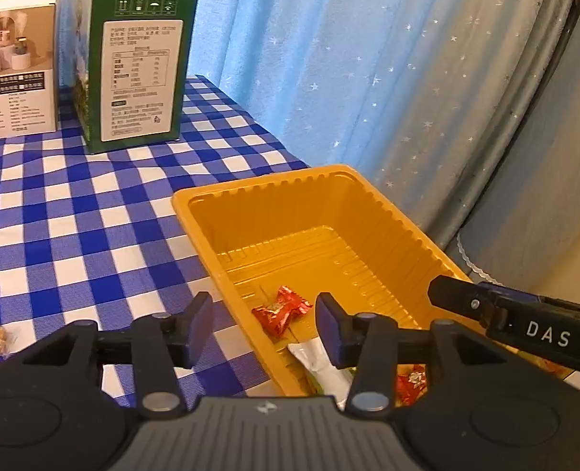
Find the real distance, not the image one, between the green box at 135,69 and the blue checked tablecloth at 37,217. -> 19.4 cm
does pixel 524,128 exceed 50 cm in distance from the camera
True or false? -> True
Find the distance between the green box at 135,69 and the camera. -> 34.1 cm
If you stretched a string from the white box at 10,66 straight to the red wrapped candy at 281,310, how long would it be? -> 42.3 cm
Compare pixel 103,356 with the red wrapped candy at 281,310: which one is closer to the camera? -> Pixel 103,356
